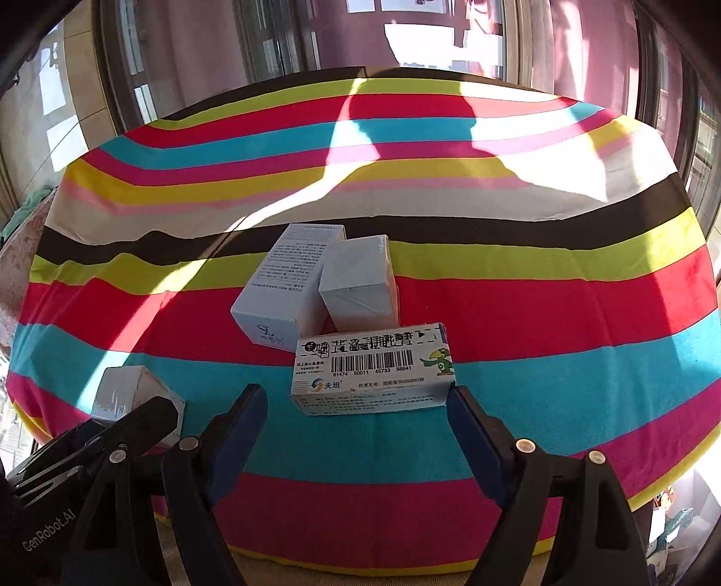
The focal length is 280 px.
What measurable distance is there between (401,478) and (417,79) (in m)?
0.537

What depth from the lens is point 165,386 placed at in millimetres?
125

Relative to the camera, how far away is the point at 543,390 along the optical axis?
0.126 meters

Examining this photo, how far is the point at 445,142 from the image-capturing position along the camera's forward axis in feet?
1.027

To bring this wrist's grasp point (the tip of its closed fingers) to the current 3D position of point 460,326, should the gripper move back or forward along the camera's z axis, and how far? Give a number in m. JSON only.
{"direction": "forward", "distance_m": 0.033}

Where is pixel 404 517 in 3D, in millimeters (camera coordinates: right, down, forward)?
(22, 93, 97)

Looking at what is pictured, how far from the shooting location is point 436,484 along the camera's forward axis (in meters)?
0.106

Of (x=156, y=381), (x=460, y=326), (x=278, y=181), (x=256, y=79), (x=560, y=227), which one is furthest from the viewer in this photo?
(x=256, y=79)

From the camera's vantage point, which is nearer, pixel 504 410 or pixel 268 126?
pixel 504 410

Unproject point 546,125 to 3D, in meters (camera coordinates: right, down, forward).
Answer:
(0.279, -0.267, 0.265)

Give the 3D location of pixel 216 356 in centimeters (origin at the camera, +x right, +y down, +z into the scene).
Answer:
(-9.1, 3.1, 16.6)

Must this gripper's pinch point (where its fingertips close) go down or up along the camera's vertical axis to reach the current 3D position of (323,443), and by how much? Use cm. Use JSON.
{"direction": "down", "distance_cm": 3.0}

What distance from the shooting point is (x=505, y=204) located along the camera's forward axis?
248 millimetres

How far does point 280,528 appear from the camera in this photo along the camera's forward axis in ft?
0.313

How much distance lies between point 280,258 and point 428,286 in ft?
0.327

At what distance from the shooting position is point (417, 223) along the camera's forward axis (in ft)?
0.784

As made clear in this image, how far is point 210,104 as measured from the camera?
375 millimetres

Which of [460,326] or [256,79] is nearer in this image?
[460,326]

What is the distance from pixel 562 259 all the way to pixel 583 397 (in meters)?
0.130

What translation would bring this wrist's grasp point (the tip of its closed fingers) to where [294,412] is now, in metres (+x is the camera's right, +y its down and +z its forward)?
(-0.034, 0.018, 0.009)

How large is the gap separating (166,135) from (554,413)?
0.648 m

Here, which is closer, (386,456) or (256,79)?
(386,456)

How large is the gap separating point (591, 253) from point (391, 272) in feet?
0.710

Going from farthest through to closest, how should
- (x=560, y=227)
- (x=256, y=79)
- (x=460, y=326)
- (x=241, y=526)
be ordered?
(x=256, y=79) > (x=560, y=227) > (x=460, y=326) > (x=241, y=526)

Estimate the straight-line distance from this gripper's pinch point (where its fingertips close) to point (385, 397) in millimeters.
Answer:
17

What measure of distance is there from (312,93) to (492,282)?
427mm

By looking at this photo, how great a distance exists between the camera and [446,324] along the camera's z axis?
0.538 ft
